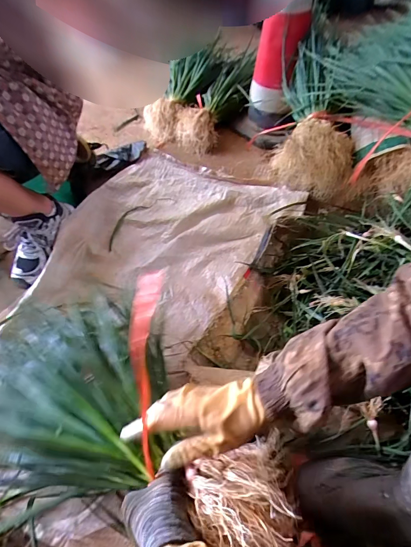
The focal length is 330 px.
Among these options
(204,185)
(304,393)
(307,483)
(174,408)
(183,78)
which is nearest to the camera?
(304,393)

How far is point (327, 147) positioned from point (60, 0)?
2.349ft

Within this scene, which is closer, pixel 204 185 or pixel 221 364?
pixel 221 364

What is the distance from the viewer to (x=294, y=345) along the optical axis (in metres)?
0.363

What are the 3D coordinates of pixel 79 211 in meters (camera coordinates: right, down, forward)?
(-0.320, -0.157, 0.844)

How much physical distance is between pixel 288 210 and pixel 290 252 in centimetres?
17.0

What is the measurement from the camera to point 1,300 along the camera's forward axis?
808 mm

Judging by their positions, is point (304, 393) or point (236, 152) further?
point (236, 152)

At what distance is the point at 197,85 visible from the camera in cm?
106.7

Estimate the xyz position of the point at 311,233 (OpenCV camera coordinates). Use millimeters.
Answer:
(263, -98, 806)

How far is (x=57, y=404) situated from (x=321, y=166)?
76.3 cm

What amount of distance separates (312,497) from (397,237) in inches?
18.68

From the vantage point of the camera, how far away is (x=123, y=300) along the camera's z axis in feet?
2.511

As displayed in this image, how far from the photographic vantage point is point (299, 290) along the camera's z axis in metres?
0.703

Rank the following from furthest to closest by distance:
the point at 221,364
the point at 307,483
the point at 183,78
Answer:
the point at 183,78 → the point at 221,364 → the point at 307,483

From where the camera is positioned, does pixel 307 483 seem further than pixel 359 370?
Yes

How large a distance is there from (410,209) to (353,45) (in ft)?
1.463

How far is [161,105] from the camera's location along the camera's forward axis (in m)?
0.985

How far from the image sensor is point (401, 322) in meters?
0.322

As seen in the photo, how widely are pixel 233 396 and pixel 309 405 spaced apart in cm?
7.9

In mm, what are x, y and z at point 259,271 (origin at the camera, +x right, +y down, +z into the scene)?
(119, -3, 717)

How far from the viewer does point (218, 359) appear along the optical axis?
65.0 cm

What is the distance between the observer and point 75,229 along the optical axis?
31.76 inches
